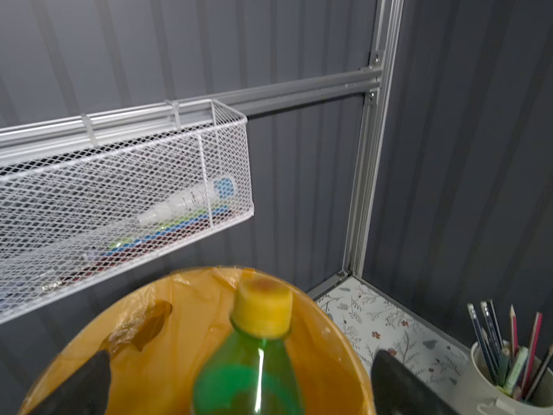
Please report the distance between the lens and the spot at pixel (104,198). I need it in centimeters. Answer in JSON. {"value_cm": 21.3}
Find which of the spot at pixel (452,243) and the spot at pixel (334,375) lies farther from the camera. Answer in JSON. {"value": "spot at pixel (452,243)"}
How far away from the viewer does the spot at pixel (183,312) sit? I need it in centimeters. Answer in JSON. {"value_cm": 31.8}
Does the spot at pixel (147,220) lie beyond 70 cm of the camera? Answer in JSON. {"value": false}
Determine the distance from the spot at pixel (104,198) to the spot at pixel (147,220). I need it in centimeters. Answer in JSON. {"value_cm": 6.8}
